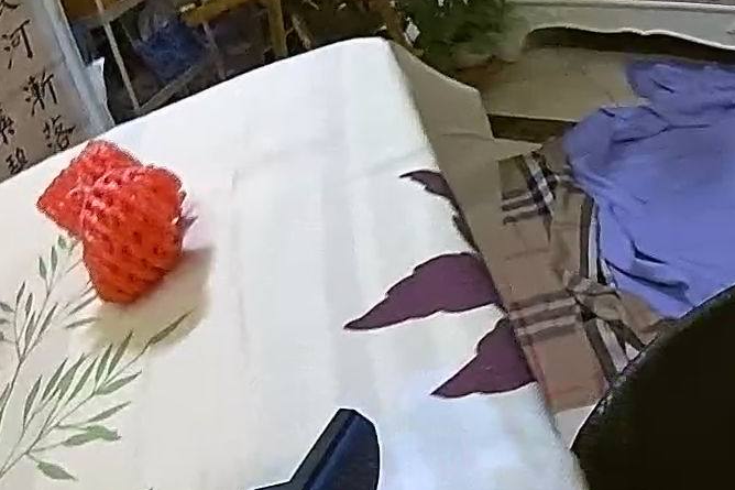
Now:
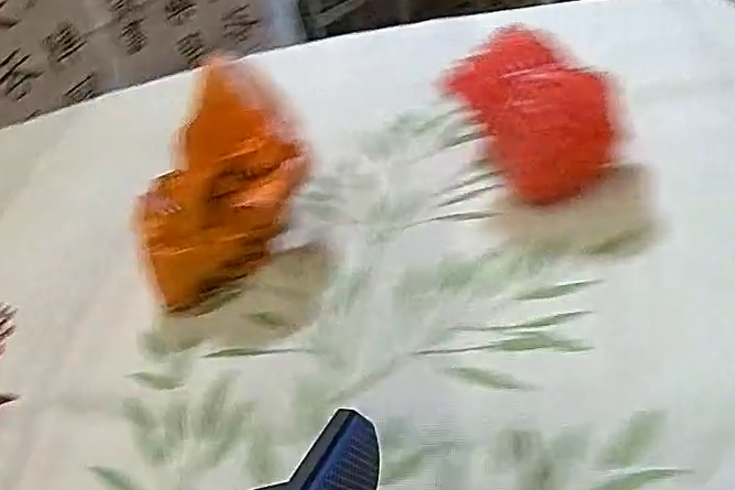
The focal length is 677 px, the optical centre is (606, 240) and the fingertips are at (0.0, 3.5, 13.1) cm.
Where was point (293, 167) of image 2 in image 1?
out of view
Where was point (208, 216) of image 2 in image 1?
out of view
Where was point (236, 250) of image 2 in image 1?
out of view
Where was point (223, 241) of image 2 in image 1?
out of view
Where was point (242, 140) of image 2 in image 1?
out of view
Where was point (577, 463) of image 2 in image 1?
out of view
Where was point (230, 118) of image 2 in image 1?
out of view
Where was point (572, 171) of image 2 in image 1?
[136, 269]
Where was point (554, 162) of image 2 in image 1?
[116, 265]
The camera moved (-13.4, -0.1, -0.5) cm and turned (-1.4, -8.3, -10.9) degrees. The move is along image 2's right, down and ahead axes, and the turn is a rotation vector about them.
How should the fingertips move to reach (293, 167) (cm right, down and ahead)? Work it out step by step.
Match in image 1: out of view, so can't triangulate
Depth by eye: about 22.1 cm
Right of the camera: about -11.1 cm
Down from the camera: about -2.6 cm
Offset = (right, down, depth) - fingertips = (-11.1, -2.6, 22.1) - (0.0, 3.5, 13.1) = (-11.1, -6.1, 9.0) cm
Between the fingers? no
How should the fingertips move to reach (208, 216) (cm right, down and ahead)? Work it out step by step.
Match in image 1: out of view, so can't triangulate
Depth by eye: about 21.1 cm
Right of the camera: about -14.2 cm
Down from the camera: about -0.9 cm
Offset = (right, down, depth) - fingertips = (-14.2, -0.9, 21.1) - (0.0, 3.5, 13.1) = (-14.2, -4.4, 8.0) cm
Between the fingers? no
